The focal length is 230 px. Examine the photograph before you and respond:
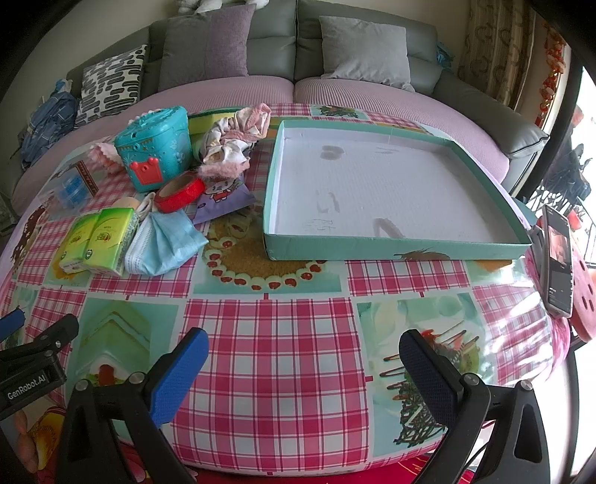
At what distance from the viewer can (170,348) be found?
0.424 ft

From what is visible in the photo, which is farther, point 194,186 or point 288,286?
point 194,186

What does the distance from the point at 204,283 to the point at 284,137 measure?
246 mm

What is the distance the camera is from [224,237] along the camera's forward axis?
19.1cm

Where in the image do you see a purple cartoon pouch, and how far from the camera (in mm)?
[223, 198], 197 mm

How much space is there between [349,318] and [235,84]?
782 millimetres

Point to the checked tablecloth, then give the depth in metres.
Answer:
(275, 356), 0.132 metres

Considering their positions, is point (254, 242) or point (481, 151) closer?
point (254, 242)

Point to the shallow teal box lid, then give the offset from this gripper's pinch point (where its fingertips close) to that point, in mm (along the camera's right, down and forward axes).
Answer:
[394, 243], offset (68, -51, 31)

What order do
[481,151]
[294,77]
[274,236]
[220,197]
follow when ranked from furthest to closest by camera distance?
[294,77], [481,151], [220,197], [274,236]

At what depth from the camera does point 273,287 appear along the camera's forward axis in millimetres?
165

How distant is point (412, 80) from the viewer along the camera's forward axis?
73.7 cm

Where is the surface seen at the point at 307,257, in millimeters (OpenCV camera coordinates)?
(4, -4, 173)

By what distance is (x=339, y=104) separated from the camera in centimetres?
47.5

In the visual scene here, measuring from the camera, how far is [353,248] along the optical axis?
6.50 inches

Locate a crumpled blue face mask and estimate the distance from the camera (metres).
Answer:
(167, 243), 0.163 metres

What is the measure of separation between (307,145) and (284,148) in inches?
1.31

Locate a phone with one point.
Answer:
[558,260]

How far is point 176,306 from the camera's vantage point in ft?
0.494

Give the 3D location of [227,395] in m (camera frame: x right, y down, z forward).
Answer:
(-0.044, 0.078, 0.115)

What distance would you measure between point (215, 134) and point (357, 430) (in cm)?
27.5

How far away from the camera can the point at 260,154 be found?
275mm
